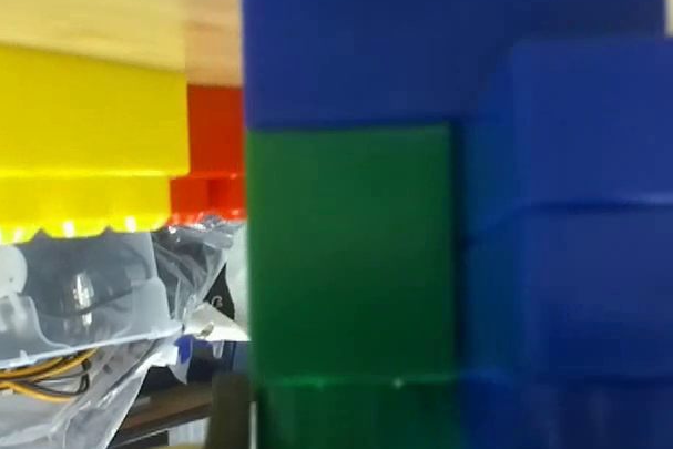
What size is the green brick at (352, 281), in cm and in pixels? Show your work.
Real size ~ 4.0 cm
Endpoints: (348, 130), (355, 378)
Size in the image = sqrt((355 - 348)**2 + (378 - 130)**2) = 248 px
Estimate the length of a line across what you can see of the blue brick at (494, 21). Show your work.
Real size ~ 6.6 cm
Endpoints: (244, 21), (664, 21)
Size in the image = 664 - 244 = 420 px
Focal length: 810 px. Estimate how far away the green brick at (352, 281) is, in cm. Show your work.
Distance from the camera = focal length * real size / size in the image = 810 * 4.0 / 248 = 13.1 cm
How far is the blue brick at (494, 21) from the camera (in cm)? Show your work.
Distance from the camera = focal length * real size / size in the image = 810 * 6.6 / 420 = 12.7 cm
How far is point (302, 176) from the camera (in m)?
0.130
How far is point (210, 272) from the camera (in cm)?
112.2
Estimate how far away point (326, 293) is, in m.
0.132
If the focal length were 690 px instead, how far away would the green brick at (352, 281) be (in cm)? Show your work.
Distance from the camera = focal length * real size / size in the image = 690 * 4.0 / 248 = 11.1 cm
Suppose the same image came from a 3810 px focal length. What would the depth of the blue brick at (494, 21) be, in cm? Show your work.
Distance from the camera = focal length * real size / size in the image = 3810 * 6.6 / 420 = 59.9 cm
